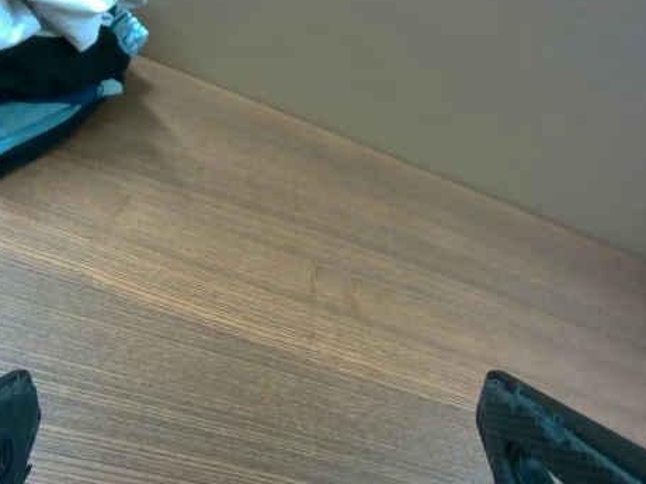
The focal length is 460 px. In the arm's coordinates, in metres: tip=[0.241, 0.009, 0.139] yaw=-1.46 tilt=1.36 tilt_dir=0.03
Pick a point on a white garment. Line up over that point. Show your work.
White garment: at (6, 11)
Spot straight below the gripper: below the image
Offset right in the image ≈ -0.157 m
Offset up in the image ≈ 0.256 m
Image right, in the arm's axes = (cos(yaw), sin(yaw)) = (cos(-1.46), sin(-1.46)) = (0.111, -0.994)
Image up, in the arm's axes = (-sin(yaw), cos(yaw)) = (0.994, 0.111)
Move = offset right × image right + offset up × image up = -0.157 × (0.111, -0.994) + 0.256 × (0.994, 0.111) = (0.237, 0.184) m
New position = tip + move = (0.241, 0.009) + (0.237, 0.184) = (0.478, 0.193) m
Distance to move = √(0.237² + 0.184²) = 0.300 m
Already lined up (within 0.02 m)? 0.300 ≥ 0.02, so no
